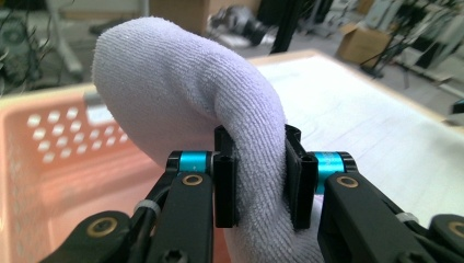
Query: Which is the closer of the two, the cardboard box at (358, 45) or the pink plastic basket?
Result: The pink plastic basket.
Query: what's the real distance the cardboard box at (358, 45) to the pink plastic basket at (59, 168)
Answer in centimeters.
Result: 303.1 cm.
